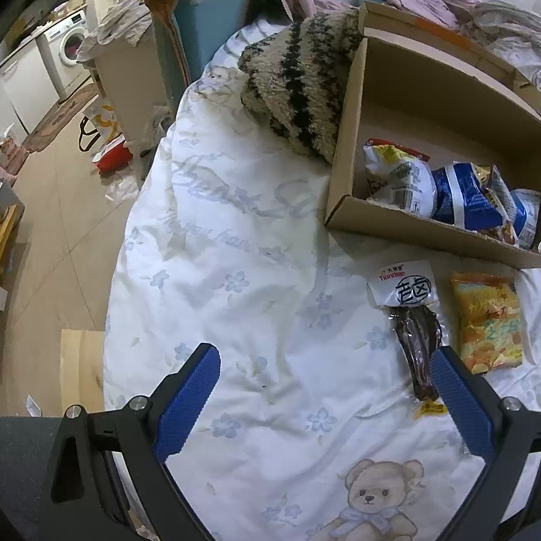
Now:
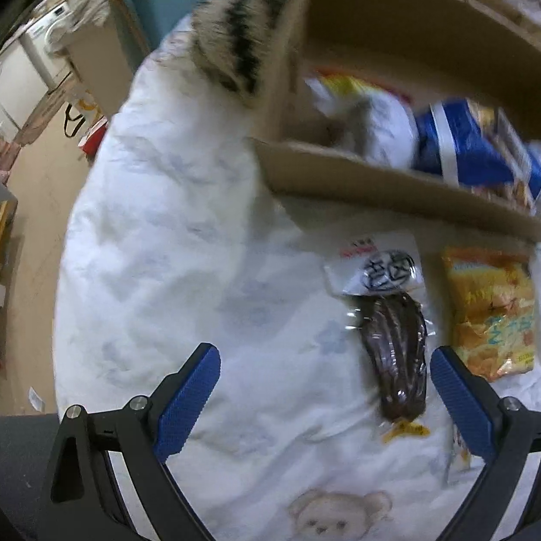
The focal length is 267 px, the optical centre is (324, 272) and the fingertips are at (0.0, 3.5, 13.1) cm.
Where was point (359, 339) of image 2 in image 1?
[396, 338]
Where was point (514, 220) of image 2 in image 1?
[503, 252]
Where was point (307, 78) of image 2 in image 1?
[363, 146]
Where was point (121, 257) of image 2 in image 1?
[196, 271]
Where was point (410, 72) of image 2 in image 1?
[427, 132]
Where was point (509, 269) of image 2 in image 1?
[499, 287]
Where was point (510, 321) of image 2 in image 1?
[502, 324]
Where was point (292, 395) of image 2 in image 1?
[349, 381]
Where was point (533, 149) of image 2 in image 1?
[518, 195]
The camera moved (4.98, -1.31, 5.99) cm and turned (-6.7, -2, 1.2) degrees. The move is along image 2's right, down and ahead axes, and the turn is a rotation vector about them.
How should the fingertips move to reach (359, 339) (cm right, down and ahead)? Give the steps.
Same point in image 1: (396, 338)
Lens distortion: too large to triangulate
Estimated depth ≈ 17.0 cm
Right of the camera ≈ 2.3 cm
Down from the camera ≈ 4.4 cm
Offset = (right, down, depth) - fingertips = (2.3, 4.4, 17.0) - (0.0, 3.5, 13.1) = (2.3, 0.9, 3.9) cm
Between the fingers? no
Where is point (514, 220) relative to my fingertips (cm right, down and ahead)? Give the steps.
Same point in image 1: (503, 252)
Lens distortion: too large to triangulate
Estimated depth ≈ 14.5 cm
Right of the camera ≈ 12.9 cm
Down from the camera ≈ -3.5 cm
Offset = (right, down, depth) - fingertips = (12.9, -3.5, 14.5) - (0.0, 3.5, 13.1) = (12.9, -7.0, 1.4) cm
Between the fingers? no
